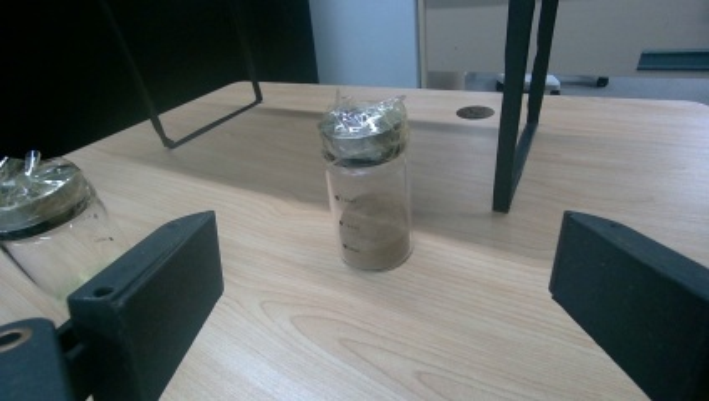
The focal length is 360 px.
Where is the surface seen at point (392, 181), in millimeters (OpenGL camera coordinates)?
(31, 16, -300)

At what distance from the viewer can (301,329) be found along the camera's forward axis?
0.30m

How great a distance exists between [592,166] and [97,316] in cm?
51.1

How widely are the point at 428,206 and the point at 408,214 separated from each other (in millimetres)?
91

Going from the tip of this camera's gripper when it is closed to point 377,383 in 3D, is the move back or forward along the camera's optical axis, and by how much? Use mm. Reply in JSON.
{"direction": "forward", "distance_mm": 137}

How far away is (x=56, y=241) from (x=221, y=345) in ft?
0.49

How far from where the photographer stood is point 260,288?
0.34 metres

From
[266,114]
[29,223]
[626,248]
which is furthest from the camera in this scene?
[266,114]

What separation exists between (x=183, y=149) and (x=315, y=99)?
1.004 ft

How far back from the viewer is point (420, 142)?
56.2cm

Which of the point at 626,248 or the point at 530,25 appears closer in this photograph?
the point at 626,248

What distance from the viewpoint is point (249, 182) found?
527 millimetres

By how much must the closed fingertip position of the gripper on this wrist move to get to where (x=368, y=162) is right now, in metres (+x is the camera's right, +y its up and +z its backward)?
(0.003, 0.036, -0.173)

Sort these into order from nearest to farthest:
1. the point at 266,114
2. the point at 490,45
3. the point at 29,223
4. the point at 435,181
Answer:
the point at 29,223 → the point at 435,181 → the point at 266,114 → the point at 490,45

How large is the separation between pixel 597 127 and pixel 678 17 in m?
1.15

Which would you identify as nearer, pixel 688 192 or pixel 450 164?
pixel 688 192

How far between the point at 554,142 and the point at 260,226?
41.1cm

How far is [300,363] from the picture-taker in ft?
0.89

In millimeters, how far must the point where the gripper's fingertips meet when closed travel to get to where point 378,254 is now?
223

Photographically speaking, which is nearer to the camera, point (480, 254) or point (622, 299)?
point (622, 299)

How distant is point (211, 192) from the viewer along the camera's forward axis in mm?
516

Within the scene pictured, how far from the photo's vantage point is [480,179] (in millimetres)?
450

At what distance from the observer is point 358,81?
1998mm

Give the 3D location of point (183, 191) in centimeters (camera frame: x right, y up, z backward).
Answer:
(-25.0, 1.4, -53.2)

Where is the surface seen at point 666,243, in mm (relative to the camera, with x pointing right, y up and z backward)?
(278, -38, -321)

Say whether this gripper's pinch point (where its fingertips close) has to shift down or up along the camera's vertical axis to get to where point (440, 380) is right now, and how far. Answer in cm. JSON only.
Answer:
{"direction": "down", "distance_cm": 11.5}

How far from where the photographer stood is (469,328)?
0.28 metres
